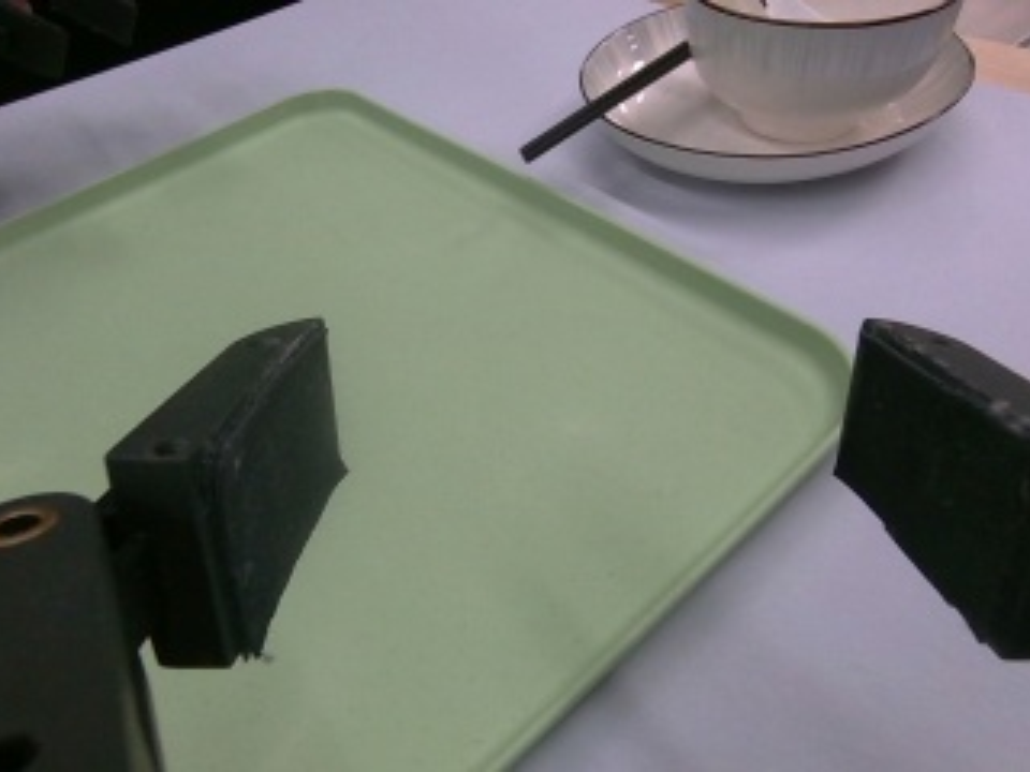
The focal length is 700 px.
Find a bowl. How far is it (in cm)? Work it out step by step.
Location: (806, 62)
Endpoints: (700, 70), (925, 70)
Size in pixels = 925 - 700 = 225 px
Actual size ~ 9.2 cm
Distance from the camera = focal length * actual size / size in pixels = 700 * 9.2 / 225 = 28.6 cm
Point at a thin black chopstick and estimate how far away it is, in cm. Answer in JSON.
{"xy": [680, 53], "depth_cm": 33.9}
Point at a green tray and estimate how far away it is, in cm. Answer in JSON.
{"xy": [590, 403], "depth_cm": 23.9}
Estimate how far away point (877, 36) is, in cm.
26.4
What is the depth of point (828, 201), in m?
0.31
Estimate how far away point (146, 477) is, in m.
0.07
